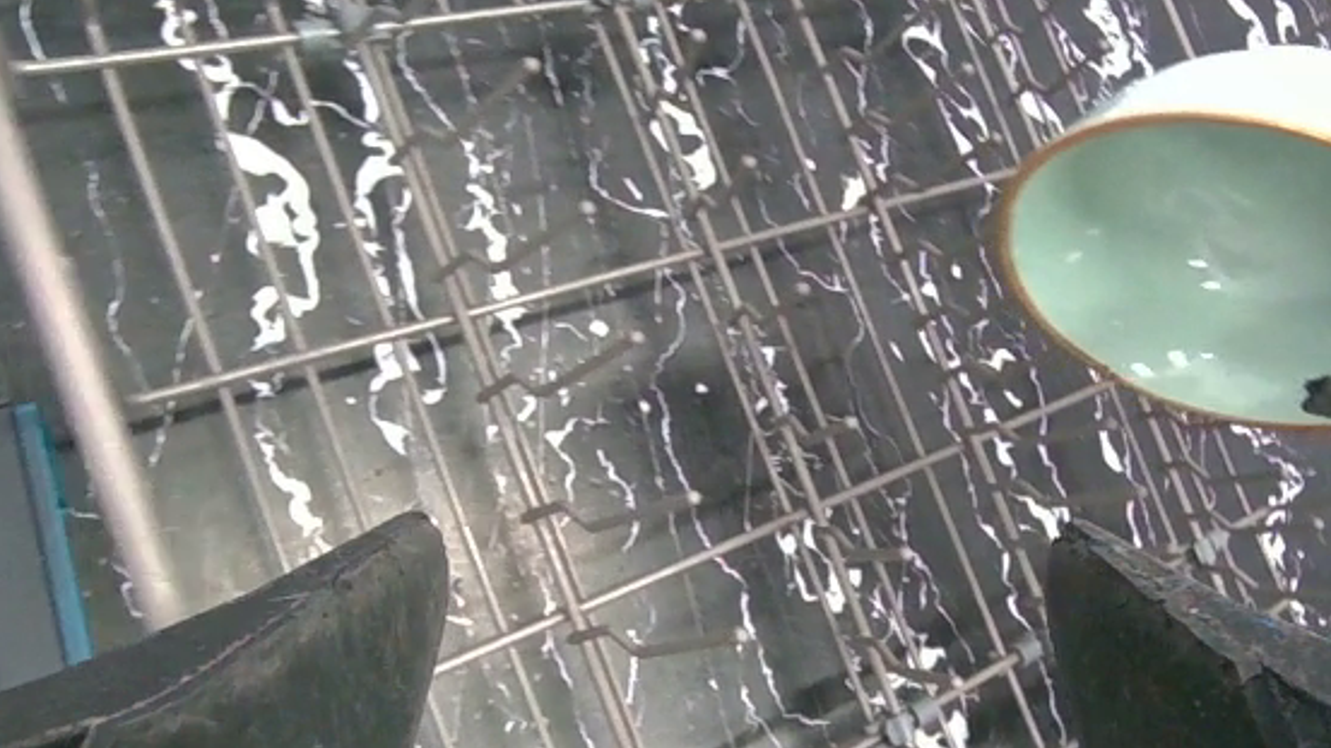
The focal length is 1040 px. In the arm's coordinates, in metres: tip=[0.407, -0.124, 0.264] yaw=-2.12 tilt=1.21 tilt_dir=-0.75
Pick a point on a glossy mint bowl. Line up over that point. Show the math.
Glossy mint bowl: at (1247, 244)
Going straight down, the gripper lands at: (415, 638)
Gap right in the image ≈ 0.156 m
Gap up in the image ≈ 0.091 m
Image right, in the arm's axes = (cos(yaw), sin(yaw)) = (cos(-2.12), sin(-2.12)) = (-0.522, -0.853)
Image up, in the arm's axes = (-sin(yaw), cos(yaw)) = (0.853, -0.522)
Move = gap right × image right + gap up × image up = 0.156 × (-0.522, -0.853) + 0.091 × (0.853, -0.522) = (-0.004, -0.181) m
Goal = tip + move = (0.407, -0.124) + (-0.004, -0.181) = (0.403, -0.305) m
Length of the move = √((-0.004)² + (-0.181)²) = 0.181 m
Lined up already (within 0.02 m)? 0.181 ≥ 0.02, so no
